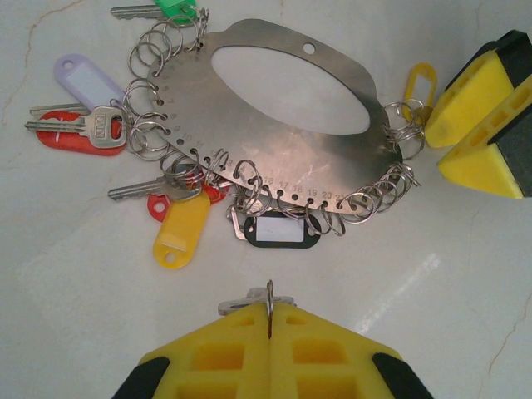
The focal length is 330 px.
Operator: If this photo were rotated 90 degrees clockwise, would the red tag @ <69, 141> be above or below the key @ <161, 186>?
Robot: Above.
Operator: Working left-to-right across the frame, which of the yellow tag @ <178, 237> and the red tag @ <69, 141> gets handled last, the yellow tag @ <178, 237> or the red tag @ <69, 141>?
Robot: The yellow tag.
Operator: Sweeping sideways from the photo's centre, which direction gets you to the edge without ever passing the yellow tag @ <178, 237>, right or left?
Robot: Right.
